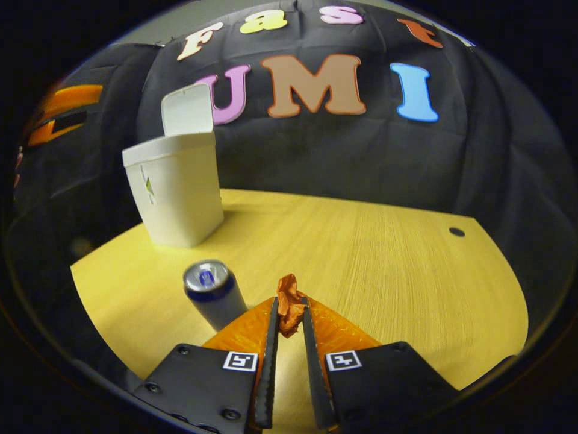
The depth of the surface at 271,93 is 58.3 cm.
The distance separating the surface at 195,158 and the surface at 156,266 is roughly 26.1 cm.
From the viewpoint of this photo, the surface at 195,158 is 36.0 cm away.
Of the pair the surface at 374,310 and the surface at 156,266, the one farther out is the surface at 156,266.
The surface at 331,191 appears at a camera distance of 69.2 cm.
